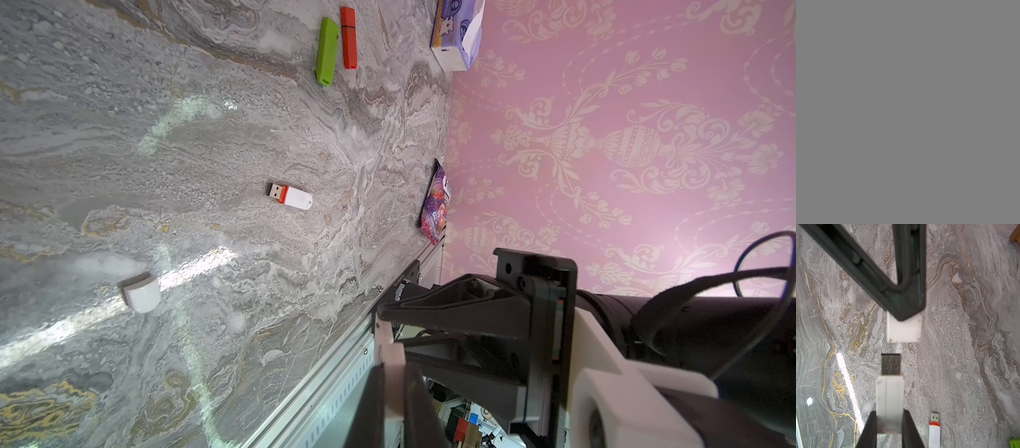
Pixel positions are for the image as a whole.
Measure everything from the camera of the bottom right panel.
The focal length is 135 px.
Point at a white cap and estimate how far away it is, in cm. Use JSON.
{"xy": [903, 329], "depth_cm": 6.8}
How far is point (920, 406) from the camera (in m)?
0.236
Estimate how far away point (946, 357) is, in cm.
24.6
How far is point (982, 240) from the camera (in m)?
0.277
